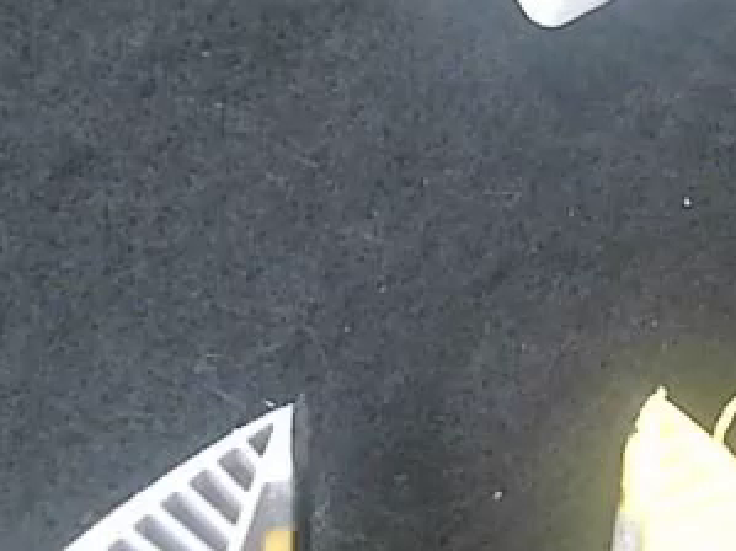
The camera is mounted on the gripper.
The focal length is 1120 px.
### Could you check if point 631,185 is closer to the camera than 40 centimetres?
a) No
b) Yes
b

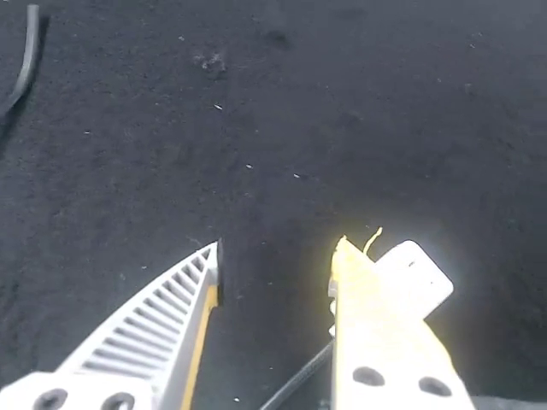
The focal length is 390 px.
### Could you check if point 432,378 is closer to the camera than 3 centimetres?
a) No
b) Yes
a

